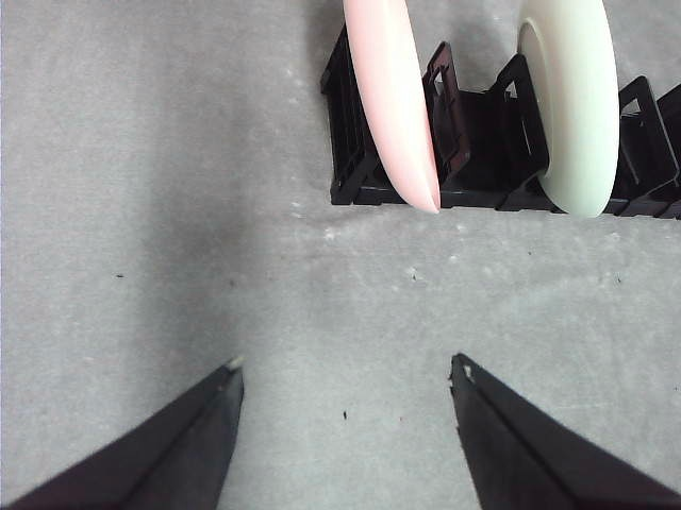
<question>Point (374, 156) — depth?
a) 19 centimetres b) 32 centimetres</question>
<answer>b)</answer>
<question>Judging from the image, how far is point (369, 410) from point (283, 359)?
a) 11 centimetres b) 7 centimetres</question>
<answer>b)</answer>
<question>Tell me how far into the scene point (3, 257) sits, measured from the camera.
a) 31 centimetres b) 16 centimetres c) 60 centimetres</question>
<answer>a)</answer>
